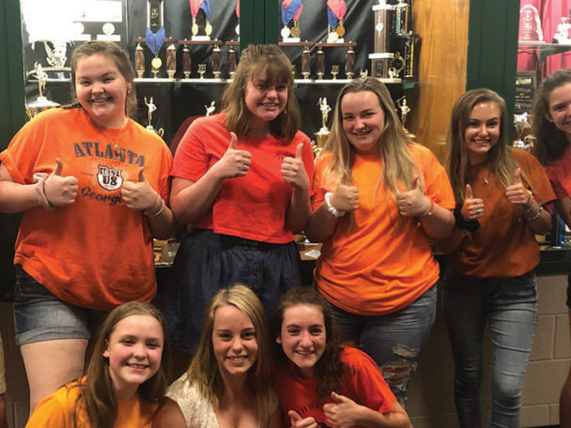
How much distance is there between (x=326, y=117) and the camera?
9.98 ft

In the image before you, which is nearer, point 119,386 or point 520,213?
point 119,386

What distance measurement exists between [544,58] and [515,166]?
0.91m

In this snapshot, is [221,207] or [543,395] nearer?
[221,207]

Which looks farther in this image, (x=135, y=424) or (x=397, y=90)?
(x=397, y=90)

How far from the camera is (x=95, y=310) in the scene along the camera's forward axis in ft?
6.19

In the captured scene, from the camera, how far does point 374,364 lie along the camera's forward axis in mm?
1840

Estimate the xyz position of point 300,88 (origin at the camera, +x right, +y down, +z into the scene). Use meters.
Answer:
(0.07, -0.61, 3.00)

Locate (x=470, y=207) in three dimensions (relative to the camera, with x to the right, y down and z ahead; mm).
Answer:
(624, -20, 2095)

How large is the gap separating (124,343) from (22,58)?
1.13 m

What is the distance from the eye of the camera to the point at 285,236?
2.00m

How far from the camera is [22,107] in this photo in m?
2.13

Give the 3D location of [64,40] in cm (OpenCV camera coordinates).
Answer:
(-99, -77, 271)

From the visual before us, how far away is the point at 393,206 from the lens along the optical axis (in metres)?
2.00

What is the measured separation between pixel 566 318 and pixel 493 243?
0.81m

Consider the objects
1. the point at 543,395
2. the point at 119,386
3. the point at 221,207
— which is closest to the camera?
the point at 119,386

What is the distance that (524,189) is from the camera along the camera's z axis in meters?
2.12

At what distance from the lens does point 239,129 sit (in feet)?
6.41

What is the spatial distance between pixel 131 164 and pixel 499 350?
1460 mm

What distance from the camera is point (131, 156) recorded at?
6.22 feet

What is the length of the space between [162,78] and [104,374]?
1.63m

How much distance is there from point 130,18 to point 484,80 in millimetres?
1640

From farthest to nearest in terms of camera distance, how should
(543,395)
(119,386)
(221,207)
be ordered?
1. (543,395)
2. (221,207)
3. (119,386)
